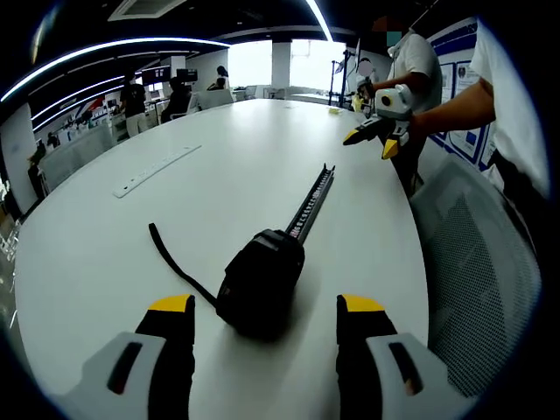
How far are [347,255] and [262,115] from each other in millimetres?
882

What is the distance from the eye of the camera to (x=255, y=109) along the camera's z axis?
1046mm

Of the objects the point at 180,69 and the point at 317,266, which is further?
the point at 180,69

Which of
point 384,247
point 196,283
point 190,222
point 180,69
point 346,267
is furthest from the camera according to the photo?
point 180,69

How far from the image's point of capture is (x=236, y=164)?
1.321 ft

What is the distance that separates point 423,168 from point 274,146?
239.7cm

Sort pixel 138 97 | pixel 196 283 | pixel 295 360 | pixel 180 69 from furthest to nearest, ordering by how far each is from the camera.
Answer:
1. pixel 180 69
2. pixel 138 97
3. pixel 196 283
4. pixel 295 360

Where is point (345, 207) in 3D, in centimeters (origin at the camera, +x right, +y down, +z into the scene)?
(12.0, -1.0, 29.7)

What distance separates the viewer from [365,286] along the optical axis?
18.5cm

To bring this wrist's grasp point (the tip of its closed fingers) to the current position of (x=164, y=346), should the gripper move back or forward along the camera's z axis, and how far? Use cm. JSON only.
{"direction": "back", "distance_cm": 6.3}

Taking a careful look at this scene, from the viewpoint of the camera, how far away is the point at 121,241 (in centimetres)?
21.6

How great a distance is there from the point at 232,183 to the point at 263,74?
6.14m

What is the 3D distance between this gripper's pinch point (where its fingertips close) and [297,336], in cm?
6.7

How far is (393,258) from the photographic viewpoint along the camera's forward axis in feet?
0.70

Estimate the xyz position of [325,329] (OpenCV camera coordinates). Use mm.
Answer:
(51, 113, 150)

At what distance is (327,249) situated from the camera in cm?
22.8

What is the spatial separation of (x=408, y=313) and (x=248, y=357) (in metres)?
0.18

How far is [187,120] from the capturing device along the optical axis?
86.5 cm

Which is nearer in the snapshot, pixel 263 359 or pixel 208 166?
pixel 263 359

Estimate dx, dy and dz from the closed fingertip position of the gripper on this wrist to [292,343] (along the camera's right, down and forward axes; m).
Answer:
(0.014, 0.062, 0.025)

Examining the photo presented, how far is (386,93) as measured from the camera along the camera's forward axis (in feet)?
0.88

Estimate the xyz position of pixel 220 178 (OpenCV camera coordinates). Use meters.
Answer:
(-0.108, -0.070, 0.354)

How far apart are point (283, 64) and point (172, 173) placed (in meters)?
5.99

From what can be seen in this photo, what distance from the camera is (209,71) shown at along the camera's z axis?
4735 mm

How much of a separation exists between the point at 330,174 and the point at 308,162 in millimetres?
90

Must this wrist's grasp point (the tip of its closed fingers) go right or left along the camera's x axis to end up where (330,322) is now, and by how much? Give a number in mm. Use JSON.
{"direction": "right", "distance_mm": 53}
